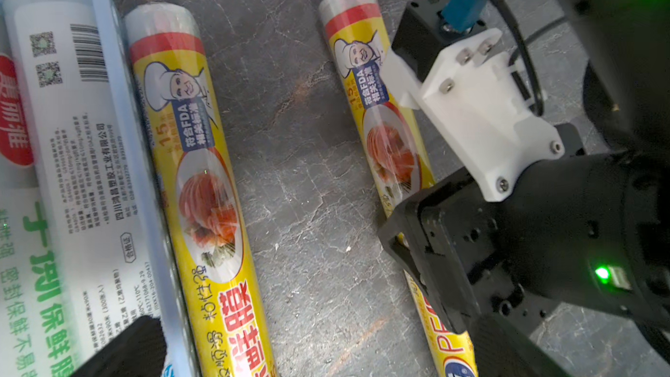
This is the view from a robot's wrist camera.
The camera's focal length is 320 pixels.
**Which way to the roll at (166, 48) from the tool tip, left or right?**
Left.

**How far is the roll at (166, 48) in front of your fingers, counting only the direction they point? [millimetres]**
Approximately 118 mm.

**Up-down offset from the TCP line to the roll at (166, 48), per the wrist camera? [millimetres]**
57 mm up.

